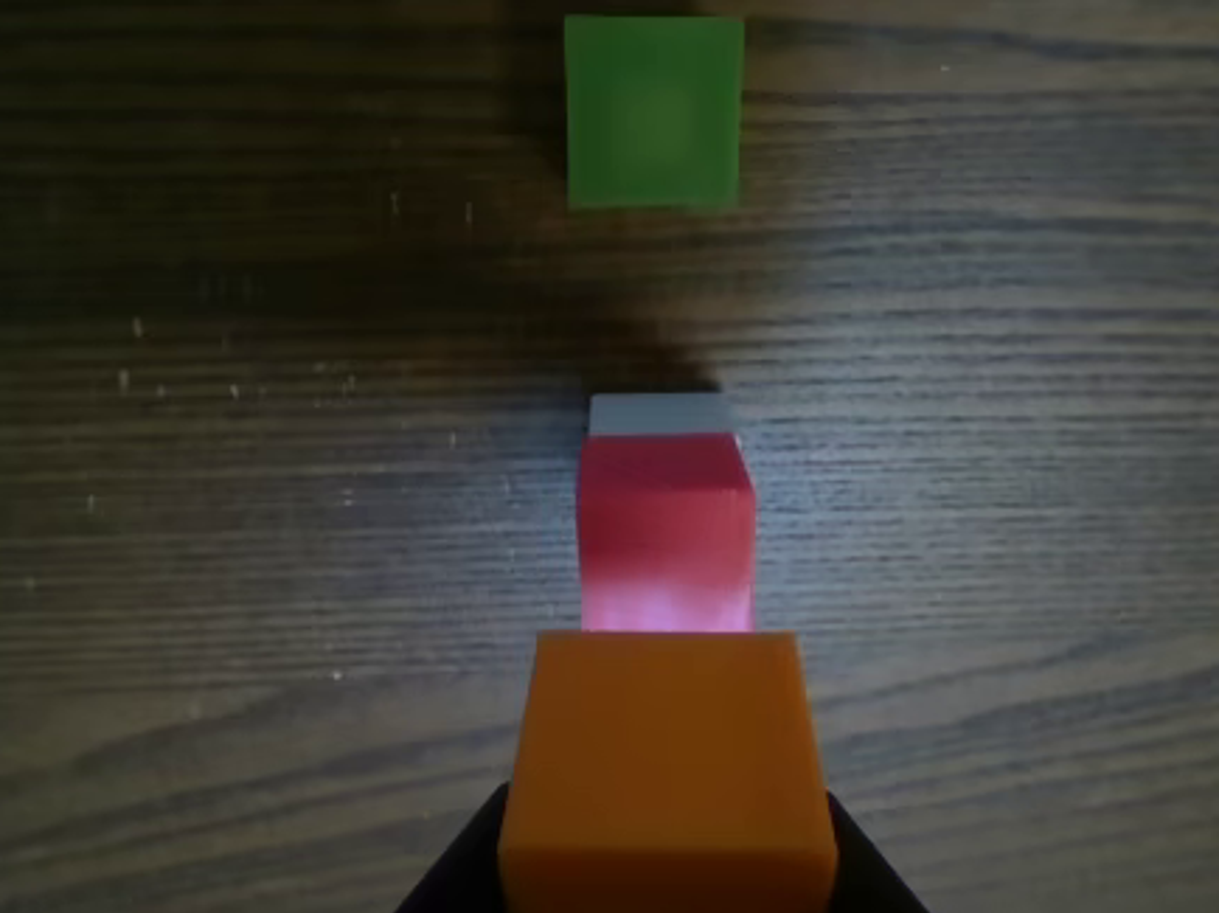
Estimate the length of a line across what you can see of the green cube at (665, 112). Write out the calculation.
Actual size ≈ 2.5 cm
Endpoints: (568, 112), (740, 112)
Size in the image = 740 - 568 = 172 px
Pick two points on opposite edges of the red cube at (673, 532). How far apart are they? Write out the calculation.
Actual size ≈ 2.5 cm
Endpoints: (580, 532), (754, 532)
Size in the image = 754 - 580 = 174 px
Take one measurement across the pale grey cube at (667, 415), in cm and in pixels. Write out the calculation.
Actual size ≈ 2.5 cm
Endpoints: (591, 415), (728, 415)
Size in the image = 728 - 591 = 137 px
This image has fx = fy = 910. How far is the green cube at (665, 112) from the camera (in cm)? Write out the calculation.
Distance from the camera = focal length · actual size / size in the image = 910 · 2.5 / 172 = 13.2 cm
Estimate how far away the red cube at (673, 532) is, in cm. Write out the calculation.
Distance from the camera = focal length · actual size / size in the image = 910 · 2.5 / 174 = 13.1 cm
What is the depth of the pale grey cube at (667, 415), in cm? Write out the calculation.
Distance from the camera = focal length · actual size / size in the image = 910 · 2.5 / 137 = 16.6 cm
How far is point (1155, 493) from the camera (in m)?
0.188
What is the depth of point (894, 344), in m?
0.174
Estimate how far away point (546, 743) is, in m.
0.081
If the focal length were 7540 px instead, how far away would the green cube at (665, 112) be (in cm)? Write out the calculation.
Distance from the camera = focal length · actual size / size in the image = 7540 · 2.5 / 172 = 109.6 cm
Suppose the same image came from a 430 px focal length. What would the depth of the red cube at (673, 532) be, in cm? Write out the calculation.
Distance from the camera = focal length · actual size / size in the image = 430 · 2.5 / 174 = 6.2 cm
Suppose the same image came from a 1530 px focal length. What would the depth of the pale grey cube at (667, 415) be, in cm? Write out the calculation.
Distance from the camera = focal length · actual size / size in the image = 1530 · 2.5 / 137 = 27.9 cm
